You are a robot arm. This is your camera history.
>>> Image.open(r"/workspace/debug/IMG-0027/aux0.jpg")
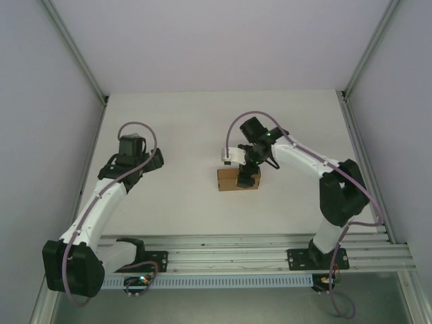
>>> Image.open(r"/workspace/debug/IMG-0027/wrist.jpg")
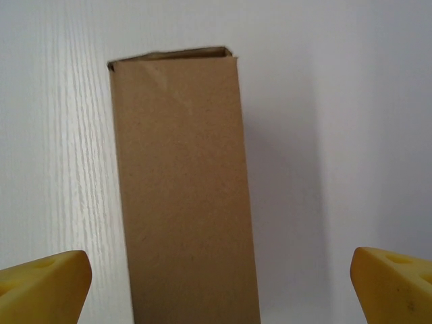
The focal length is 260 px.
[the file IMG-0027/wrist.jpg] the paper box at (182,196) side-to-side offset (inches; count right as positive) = -0.5
